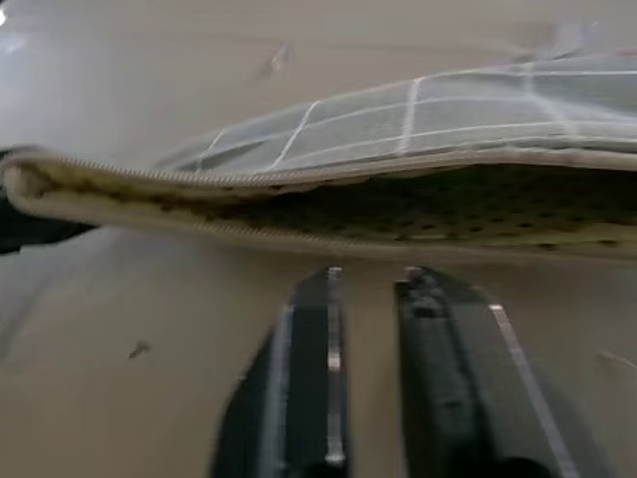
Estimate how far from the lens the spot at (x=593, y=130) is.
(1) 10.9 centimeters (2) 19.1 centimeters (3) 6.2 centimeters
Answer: 1
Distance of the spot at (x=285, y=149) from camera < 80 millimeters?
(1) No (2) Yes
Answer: 1
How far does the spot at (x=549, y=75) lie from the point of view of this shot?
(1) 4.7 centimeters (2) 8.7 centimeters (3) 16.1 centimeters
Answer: 3
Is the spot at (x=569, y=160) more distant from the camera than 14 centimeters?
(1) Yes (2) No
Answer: 2
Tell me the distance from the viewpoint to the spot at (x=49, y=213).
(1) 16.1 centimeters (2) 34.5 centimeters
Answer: 1
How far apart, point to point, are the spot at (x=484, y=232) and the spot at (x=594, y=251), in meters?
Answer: 0.025 meters
